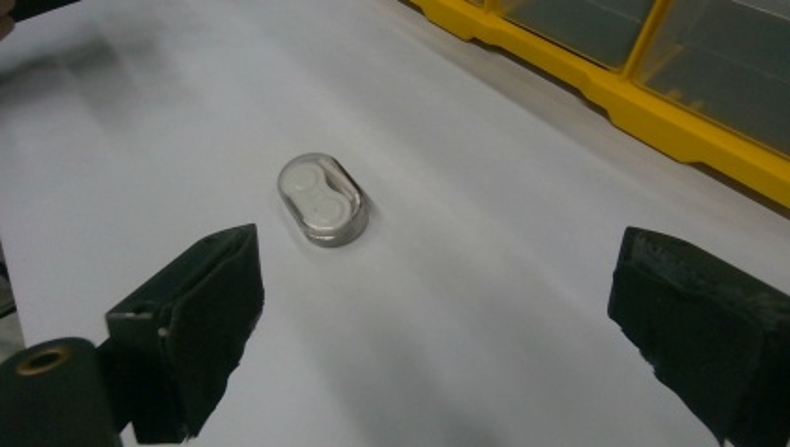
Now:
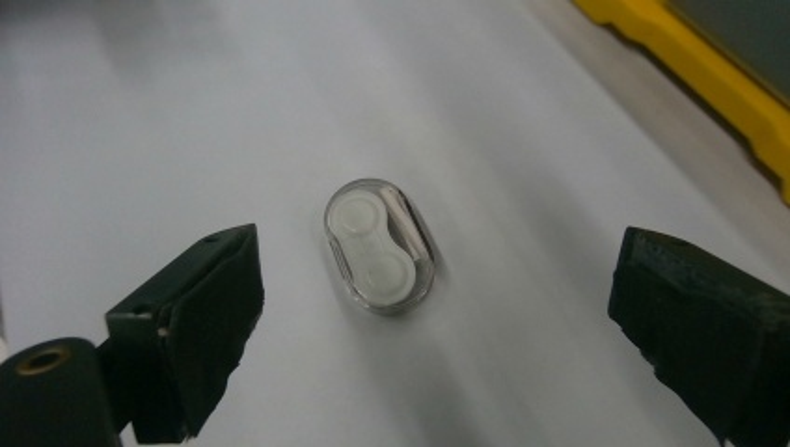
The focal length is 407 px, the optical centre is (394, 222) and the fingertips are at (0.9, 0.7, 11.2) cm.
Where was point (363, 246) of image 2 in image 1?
[308, 196]
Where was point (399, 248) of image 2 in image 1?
[336, 193]
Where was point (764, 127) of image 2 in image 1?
[583, 77]
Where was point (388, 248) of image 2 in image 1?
[328, 194]
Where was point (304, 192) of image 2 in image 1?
[261, 180]
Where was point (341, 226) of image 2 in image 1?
[291, 187]
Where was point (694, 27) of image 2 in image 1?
[523, 25]
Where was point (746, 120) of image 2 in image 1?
[572, 76]
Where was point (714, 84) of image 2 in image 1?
[546, 58]
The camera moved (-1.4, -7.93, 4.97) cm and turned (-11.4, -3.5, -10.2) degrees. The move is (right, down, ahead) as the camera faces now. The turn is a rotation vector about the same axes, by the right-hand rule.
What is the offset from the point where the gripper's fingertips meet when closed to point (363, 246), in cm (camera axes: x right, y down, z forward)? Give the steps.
Match in image 1: (308, 196)
Lens distortion: small
Without the rotation = (308, 196) rotated by (11.4, 3.5, 10.2) degrees = (344, 100)
Disparity in y = 100 - 246 = -146 px
Pixels from centre = 100 - 222 = -122 px
Depth = (focal length * move down - pixels from centre * move ahead) / disparity = (407 * (-7.93) - (-122) * 4.97) / (-146) = (-3227.51 - (-606.34)) / (-146) = -2621.17 / (-146) = 18.0 cm
Right of the camera = (x - centre x) * depth / focal length = (363 - 394) * 18.0 / 407 = -1.4 cm
Down from the camera = (y - centre y) * depth / focal length = (246 - 222) * 18.0 / 407 = 1.1 cm
Offset = (right, down, depth) - fingertips = (-1.4, 1.1, 18.0) - (0.9, 0.7, 11.2) = (-2.3, 0.4, 6.8) cm
Between the fingers? no
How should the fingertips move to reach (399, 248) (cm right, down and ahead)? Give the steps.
Match in image 1: (336, 193)
Lens distortion: small
Without the rotation = (336, 193) rotated by (11.4, 3.5, 10.2) degrees = (373, 102)
Disparity in y = 102 - 248 = -146 px
Pixels from centre = 102 - 222 = -120 px
Depth = (focal length * move down - pixels from centre * move ahead) / disparity = (407 * (-7.93) - (-120) * 4.97) / (-146) = (-3227.51 - (-596.4)) / (-146) = -2631.11 / (-146) = 18.0 cm
Right of the camera = (x - centre x) * depth / focal length = (399 - 394) * 18.0 / 407 = 0.2 cm
Down from the camera = (y - centre y) * depth / focal length = (248 - 222) * 18.0 / 407 = 1.1 cm
Offset = (right, down, depth) - fingertips = (0.2, 1.1, 18.0) - (0.9, 0.7, 11.2) = (-0.7, 0.4, 6.8) cm
Between the fingers? no
